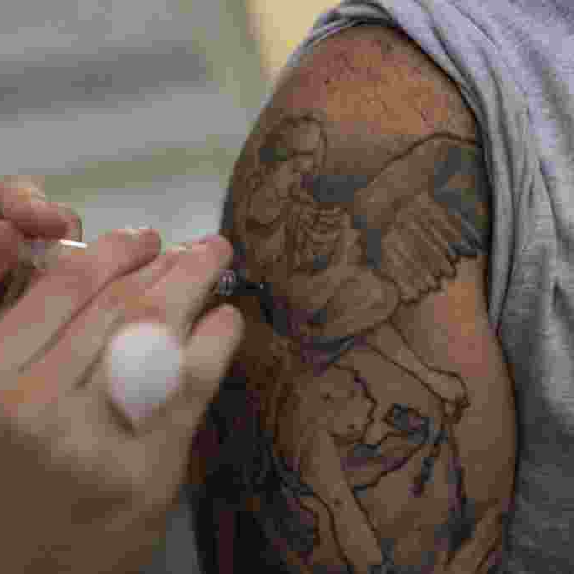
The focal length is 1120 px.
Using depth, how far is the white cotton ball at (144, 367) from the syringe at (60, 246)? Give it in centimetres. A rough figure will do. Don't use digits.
nine centimetres
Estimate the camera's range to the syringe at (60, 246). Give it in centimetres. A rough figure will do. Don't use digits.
forty-four centimetres
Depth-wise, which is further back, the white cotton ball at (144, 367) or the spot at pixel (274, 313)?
the spot at pixel (274, 313)
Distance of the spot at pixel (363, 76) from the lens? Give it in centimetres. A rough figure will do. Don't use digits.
forty-seven centimetres
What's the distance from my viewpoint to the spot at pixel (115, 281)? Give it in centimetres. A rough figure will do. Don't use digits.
forty-one centimetres
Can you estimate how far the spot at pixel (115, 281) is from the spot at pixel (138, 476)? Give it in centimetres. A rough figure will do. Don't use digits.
seven centimetres
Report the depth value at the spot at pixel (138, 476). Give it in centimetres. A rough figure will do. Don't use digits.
thirty-eight centimetres
